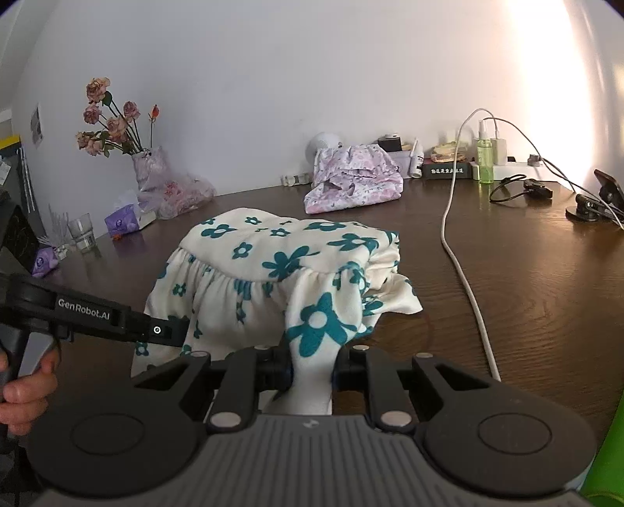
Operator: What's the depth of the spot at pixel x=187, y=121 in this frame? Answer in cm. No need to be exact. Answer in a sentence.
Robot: The spot at pixel x=187, y=121 sits 82 centimetres from the camera.
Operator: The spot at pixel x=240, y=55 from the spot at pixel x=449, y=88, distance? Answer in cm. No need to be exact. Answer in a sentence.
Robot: In the real scene, the spot at pixel x=240, y=55 and the spot at pixel x=449, y=88 are separated by 58 centimetres, point to point.
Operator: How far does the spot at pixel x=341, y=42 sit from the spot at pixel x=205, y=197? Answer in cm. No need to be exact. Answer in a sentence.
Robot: From the spot at pixel x=205, y=197 to the spot at pixel x=341, y=42 it is 59 centimetres.
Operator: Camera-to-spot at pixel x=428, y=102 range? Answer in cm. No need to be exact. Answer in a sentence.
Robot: The distance from the camera to the spot at pixel x=428, y=102 comes out to 58 centimetres.
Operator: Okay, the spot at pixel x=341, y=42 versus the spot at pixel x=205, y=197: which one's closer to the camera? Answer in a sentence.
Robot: Out of the spot at pixel x=341, y=42 and the spot at pixel x=205, y=197, closest to the camera is the spot at pixel x=341, y=42.
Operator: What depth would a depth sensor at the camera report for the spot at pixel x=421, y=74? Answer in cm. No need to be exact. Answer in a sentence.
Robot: From the viewpoint of this photo, the spot at pixel x=421, y=74 is 55 centimetres away.
